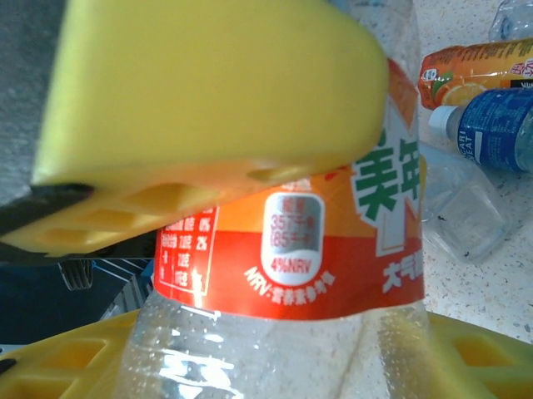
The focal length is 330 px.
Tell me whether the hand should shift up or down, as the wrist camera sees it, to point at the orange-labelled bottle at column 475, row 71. Up.
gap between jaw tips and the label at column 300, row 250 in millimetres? 47 millimeters.
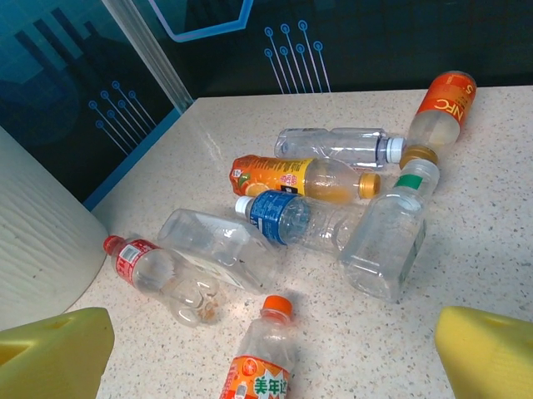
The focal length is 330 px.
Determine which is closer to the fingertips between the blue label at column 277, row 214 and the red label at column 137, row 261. The blue label.
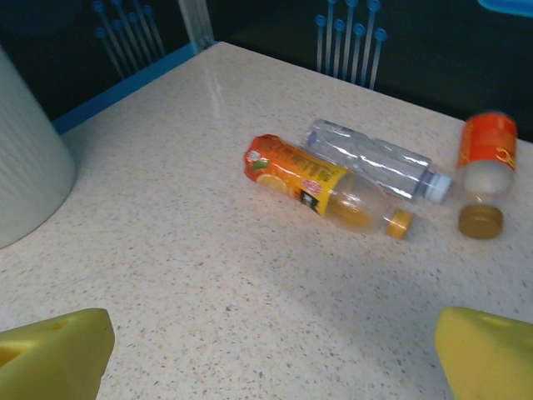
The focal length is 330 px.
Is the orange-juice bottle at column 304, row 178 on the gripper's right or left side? Right.
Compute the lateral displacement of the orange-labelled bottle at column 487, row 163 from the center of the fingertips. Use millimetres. Right: 236 millimeters.
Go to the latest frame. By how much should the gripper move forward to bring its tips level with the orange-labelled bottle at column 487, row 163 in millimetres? 266 millimeters.
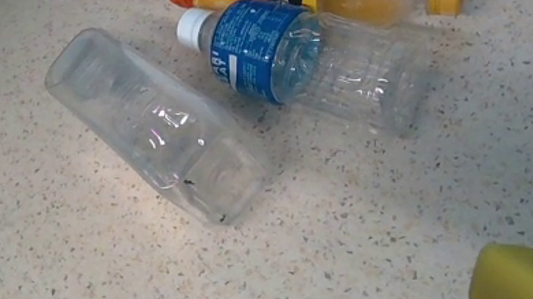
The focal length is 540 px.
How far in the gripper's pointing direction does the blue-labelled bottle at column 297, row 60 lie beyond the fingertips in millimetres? 216 millimeters.
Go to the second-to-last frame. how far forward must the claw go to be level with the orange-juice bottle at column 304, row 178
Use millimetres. 269 millimeters.
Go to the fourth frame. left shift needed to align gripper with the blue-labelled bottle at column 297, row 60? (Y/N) N.
